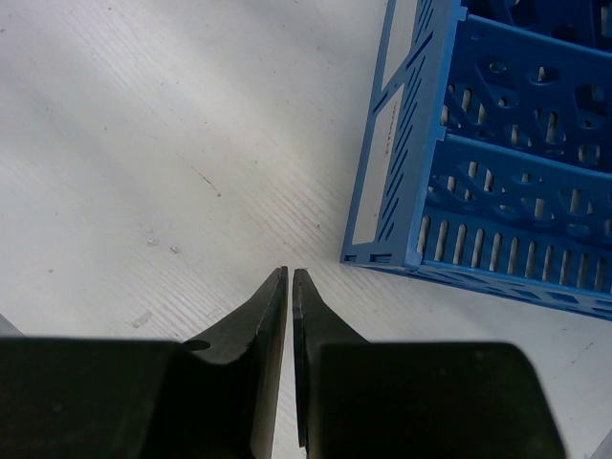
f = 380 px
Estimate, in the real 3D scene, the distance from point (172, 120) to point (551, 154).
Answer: About 10.5 in.
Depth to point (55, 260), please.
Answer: About 9.8 in.
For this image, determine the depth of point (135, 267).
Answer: About 10.0 in.
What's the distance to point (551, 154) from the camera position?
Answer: About 10.3 in.
